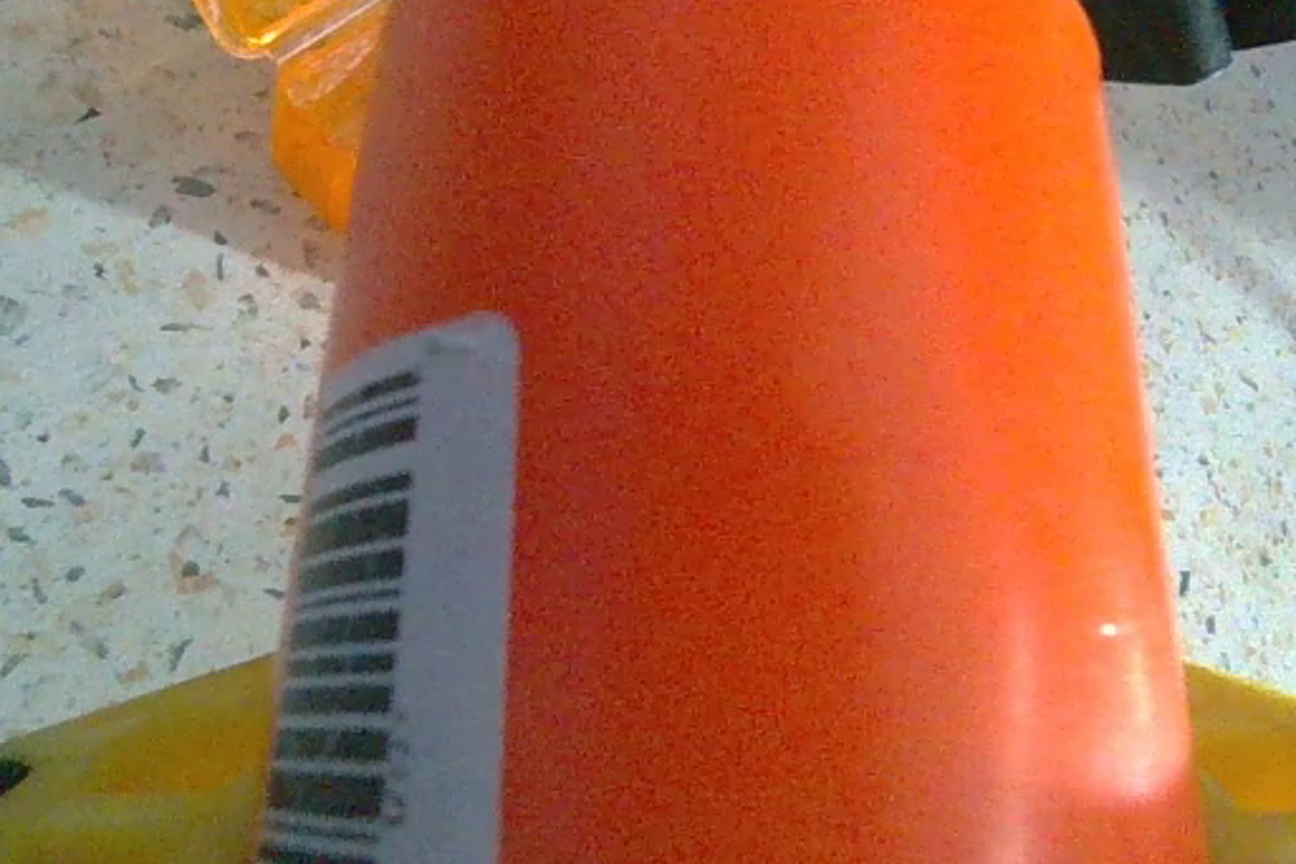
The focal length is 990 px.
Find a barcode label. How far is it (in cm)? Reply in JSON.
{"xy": [380, 822], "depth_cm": 4.3}
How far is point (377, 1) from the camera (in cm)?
12.9
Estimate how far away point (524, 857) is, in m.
0.040
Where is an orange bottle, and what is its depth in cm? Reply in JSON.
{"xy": [728, 536], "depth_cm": 4.2}
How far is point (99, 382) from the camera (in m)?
0.121
